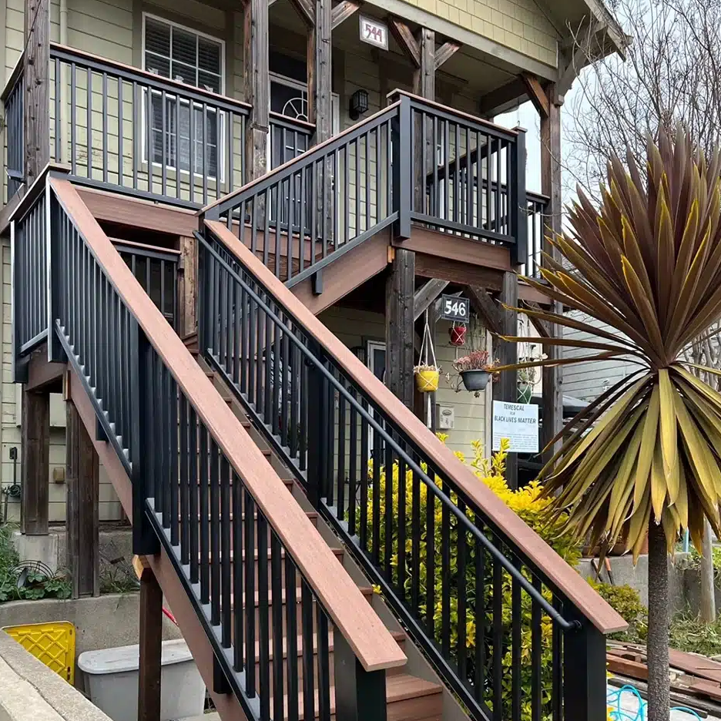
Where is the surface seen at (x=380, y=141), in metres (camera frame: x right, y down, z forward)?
(0.16, -1.72, 6.42)

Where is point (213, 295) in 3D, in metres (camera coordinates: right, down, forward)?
(-0.89, -0.39, 4.95)

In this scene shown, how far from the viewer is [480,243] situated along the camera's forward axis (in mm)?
7106

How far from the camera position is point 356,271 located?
6151 mm

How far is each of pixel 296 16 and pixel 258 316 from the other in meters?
5.26

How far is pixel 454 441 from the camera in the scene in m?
10.0

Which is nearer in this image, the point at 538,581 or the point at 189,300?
the point at 538,581

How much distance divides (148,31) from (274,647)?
679cm

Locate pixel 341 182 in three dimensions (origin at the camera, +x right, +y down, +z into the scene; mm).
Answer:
(-206, -1935, 8934)

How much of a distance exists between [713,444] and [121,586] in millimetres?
4242

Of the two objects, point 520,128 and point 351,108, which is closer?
point 520,128

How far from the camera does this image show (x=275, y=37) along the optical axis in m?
8.58

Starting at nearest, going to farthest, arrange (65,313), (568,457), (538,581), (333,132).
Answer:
(538,581)
(568,457)
(65,313)
(333,132)

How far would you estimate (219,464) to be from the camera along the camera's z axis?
10.1ft

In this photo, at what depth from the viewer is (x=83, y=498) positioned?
572 cm

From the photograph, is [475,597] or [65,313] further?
[65,313]

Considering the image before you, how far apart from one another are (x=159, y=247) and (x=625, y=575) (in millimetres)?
5556

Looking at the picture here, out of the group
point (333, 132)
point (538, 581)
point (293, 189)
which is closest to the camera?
point (538, 581)

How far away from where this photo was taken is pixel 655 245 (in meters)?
3.79

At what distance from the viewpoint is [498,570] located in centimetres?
304

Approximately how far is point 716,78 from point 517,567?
18.0 feet

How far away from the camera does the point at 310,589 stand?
2.40m

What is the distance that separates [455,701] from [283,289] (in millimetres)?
2196
